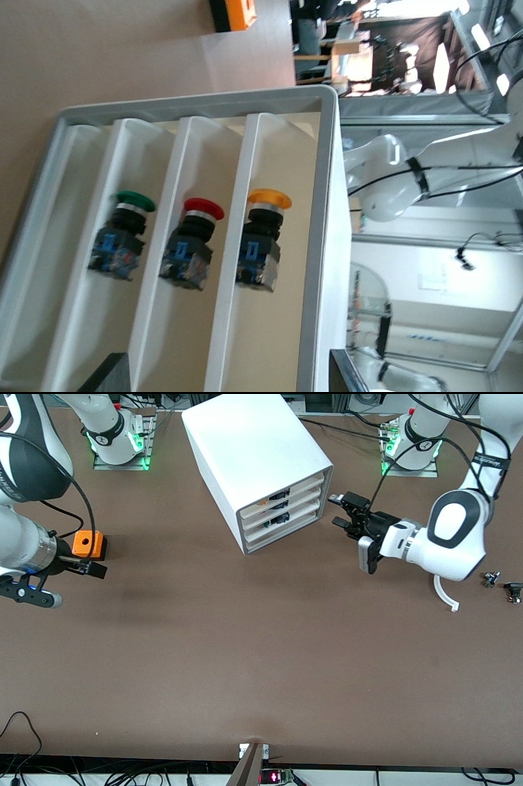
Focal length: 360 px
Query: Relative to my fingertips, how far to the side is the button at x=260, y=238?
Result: Right 1.5 cm
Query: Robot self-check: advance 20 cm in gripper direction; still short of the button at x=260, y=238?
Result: No
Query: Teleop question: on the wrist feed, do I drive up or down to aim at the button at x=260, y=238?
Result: Up
